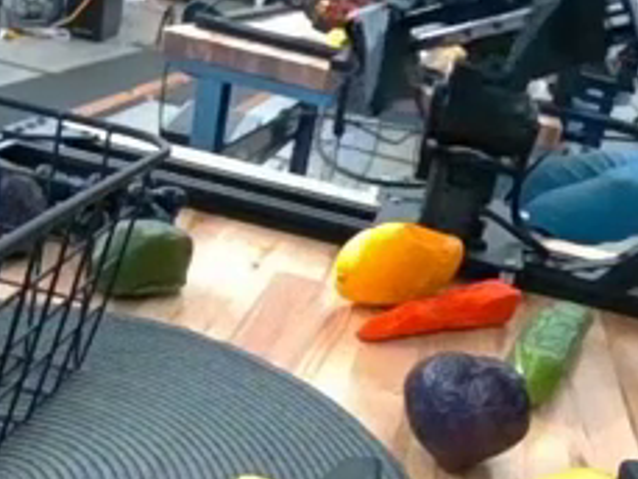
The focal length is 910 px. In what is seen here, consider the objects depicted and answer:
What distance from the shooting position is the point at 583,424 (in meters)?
0.52

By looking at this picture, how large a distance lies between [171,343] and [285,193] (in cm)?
31.3

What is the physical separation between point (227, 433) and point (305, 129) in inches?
99.77

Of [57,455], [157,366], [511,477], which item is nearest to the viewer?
[57,455]

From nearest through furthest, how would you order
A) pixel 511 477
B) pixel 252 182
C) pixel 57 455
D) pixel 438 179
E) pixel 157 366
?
pixel 57 455
pixel 511 477
pixel 157 366
pixel 438 179
pixel 252 182

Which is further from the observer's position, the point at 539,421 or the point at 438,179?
the point at 438,179

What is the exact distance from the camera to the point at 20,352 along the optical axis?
0.48 m

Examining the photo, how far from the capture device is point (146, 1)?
5320mm

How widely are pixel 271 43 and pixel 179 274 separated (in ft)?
4.56

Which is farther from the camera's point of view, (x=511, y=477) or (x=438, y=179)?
(x=438, y=179)

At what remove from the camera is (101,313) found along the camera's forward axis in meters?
0.52

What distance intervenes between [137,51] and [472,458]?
5140 mm

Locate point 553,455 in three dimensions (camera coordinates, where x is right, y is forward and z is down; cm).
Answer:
(12.9, 47.8, 11.9)

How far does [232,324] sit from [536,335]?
0.625 ft

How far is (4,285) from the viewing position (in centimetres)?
55.9

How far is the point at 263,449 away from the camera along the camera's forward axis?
1.420 feet

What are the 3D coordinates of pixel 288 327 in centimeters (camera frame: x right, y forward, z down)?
(-1.8, 58.4, 5.7)

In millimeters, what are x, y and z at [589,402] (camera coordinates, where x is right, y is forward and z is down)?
(173, 553, 104)

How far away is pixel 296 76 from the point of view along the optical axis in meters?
1.82

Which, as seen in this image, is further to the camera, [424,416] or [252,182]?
[252,182]

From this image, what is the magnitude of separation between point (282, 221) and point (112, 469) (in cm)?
38.8

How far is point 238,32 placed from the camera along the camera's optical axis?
194.6cm

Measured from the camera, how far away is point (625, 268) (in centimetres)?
71.8
